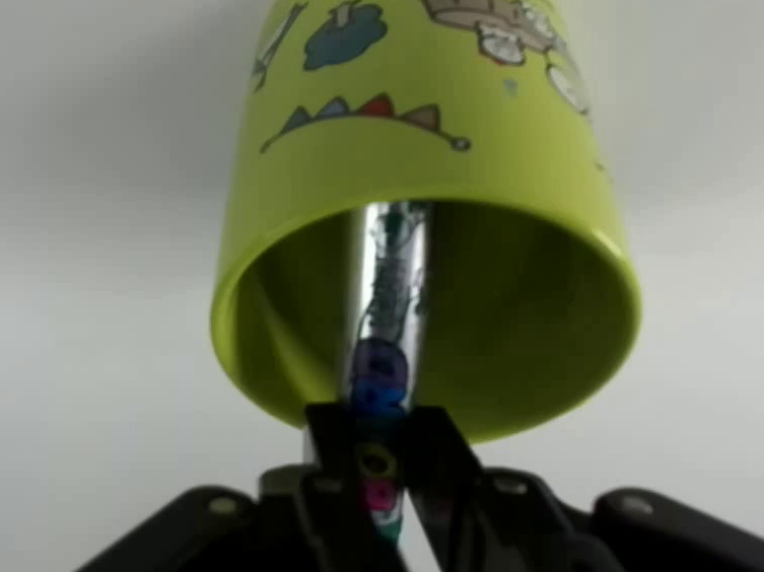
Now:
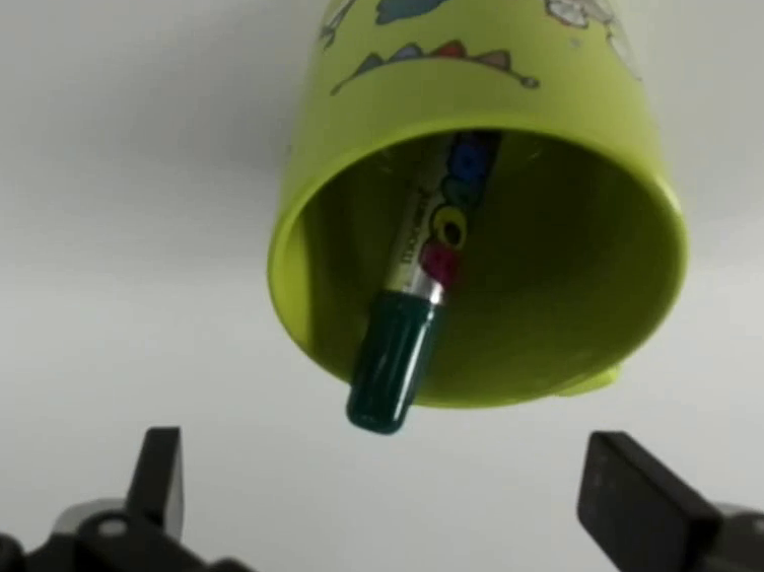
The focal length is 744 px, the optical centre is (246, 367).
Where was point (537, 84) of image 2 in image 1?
[468, 145]
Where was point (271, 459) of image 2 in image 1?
[254, 467]
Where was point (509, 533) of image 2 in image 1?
hidden
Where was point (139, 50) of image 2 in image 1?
[70, 92]
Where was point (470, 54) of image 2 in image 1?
[397, 112]
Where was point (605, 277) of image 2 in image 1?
[561, 311]
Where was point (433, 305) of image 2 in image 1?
moved
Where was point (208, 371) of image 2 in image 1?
[181, 390]
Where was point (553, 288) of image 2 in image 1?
[511, 319]
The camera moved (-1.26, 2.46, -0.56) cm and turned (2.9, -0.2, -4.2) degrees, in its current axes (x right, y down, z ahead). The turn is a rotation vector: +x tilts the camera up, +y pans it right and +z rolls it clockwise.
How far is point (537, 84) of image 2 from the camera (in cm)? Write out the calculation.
Same point in image 1: (468, 145)
Lens distortion: small
With the camera's turn undone = (468, 145) rotated by (-2.9, 0.2, 4.2) degrees = (482, 202)
Disparity in y = 202 − 84 = 118 px
Pixels from centre = 202 − 367 = -165 px
Depth = (focal length × move down − pixels from centre × move ahead) / disparity = (744 × 2.46 − (-165) × (-0.56)) / 118 = (1830.24 − 92.4) / 118 = 1737.84 / 118 = 14.7 cm
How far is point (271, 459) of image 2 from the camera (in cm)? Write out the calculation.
Same point in image 1: (254, 467)
Lens distortion: small
With the camera's turn undone = (254, 467) rotated by (-2.9, 0.2, 4.2) degrees = (248, 506)
Disparity in y = 506 − 459 = 47 px
Pixels from centre = 506 − 367 = 139 px
Depth = (focal length × move down − pixels from centre × move ahead) / disparity = (744 × 2.46 − 139 × (-0.56)) / 47 = (1830.24 − (-77.84)) / 47 = 1908.08 / 47 = 40.6 cm
